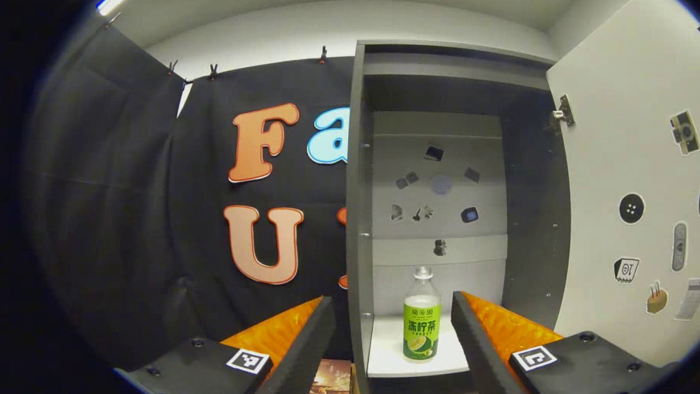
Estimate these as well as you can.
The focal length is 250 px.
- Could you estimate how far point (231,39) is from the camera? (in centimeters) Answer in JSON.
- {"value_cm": 143.8}
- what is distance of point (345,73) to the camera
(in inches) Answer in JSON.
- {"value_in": 34.2}
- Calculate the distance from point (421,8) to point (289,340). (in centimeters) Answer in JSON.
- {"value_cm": 224.8}
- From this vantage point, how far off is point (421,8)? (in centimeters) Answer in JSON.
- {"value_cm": 136.6}
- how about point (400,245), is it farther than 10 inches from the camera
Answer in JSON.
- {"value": true}
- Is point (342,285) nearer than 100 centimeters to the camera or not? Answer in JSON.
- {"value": true}
